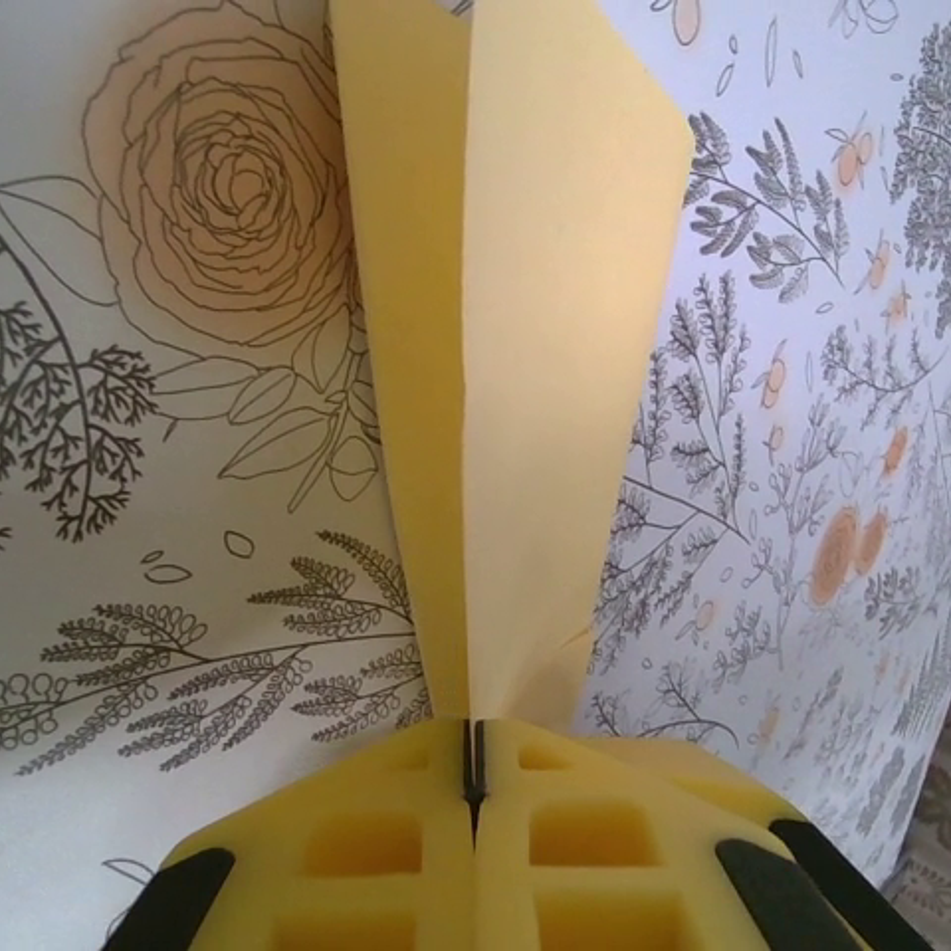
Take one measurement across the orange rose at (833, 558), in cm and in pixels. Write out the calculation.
Physical span ≈ 3.9 cm
Edge pixels: (818, 604), (851, 505)
Span in the image = √((851 - 818)² + (604 - 505)²) = 104 px
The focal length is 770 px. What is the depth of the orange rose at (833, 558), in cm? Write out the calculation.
Depth = focal length · physical span / span in the image = 770 · 3.9 / 104 = 28.9 cm
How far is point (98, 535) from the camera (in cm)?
9.3
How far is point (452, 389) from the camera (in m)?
0.11
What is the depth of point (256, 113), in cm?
9.2
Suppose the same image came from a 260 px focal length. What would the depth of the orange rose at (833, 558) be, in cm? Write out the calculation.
Depth = focal length · physical span / span in the image = 260 · 3.9 / 104 = 9.8 cm
